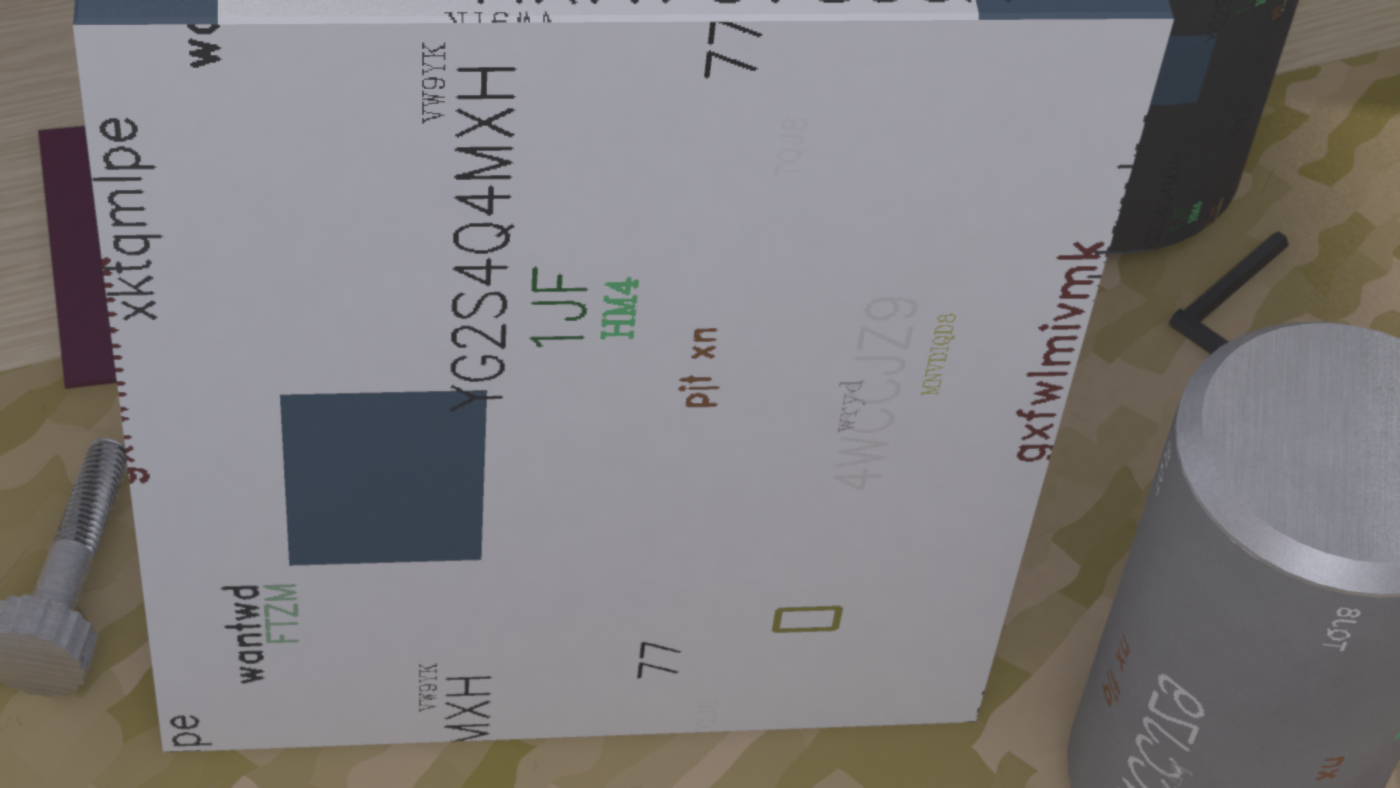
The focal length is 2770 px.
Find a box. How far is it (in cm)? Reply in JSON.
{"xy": [594, 349], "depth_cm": 50.8}
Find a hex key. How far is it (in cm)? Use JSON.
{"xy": [1222, 292], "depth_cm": 70.4}
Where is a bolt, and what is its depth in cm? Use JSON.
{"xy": [49, 617], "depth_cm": 59.0}
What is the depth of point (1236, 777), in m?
0.552
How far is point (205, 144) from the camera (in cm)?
45.8
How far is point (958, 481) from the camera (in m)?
0.549
